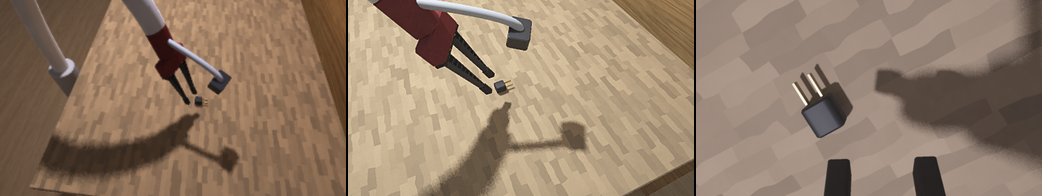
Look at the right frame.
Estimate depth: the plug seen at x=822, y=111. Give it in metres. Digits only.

0.182

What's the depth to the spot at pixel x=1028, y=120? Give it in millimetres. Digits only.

197

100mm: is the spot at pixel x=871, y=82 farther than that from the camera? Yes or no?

yes

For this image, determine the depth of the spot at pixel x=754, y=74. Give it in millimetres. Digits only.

200

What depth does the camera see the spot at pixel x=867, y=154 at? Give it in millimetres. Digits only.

210

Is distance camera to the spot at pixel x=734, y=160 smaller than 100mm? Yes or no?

no

